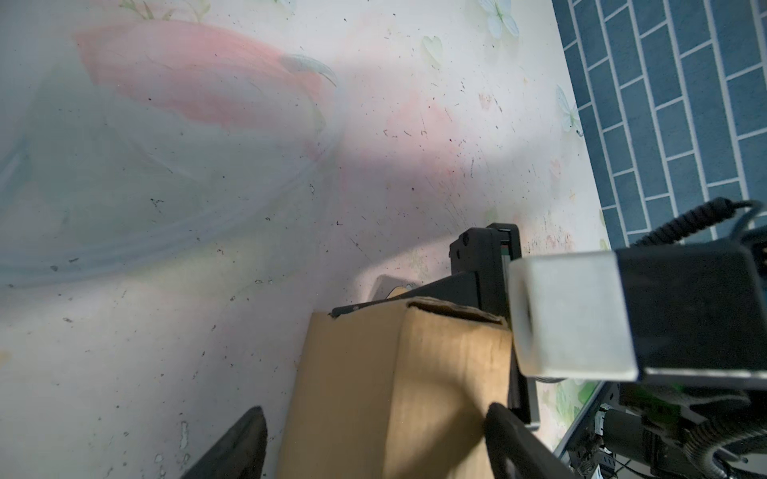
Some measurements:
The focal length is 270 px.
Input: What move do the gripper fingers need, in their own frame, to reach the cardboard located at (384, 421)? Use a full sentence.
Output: Along the gripper's own axes, the cardboard located at (384, 421) is offset from the fingertips by 5 mm to the right, 8 mm down and 4 mm forward.
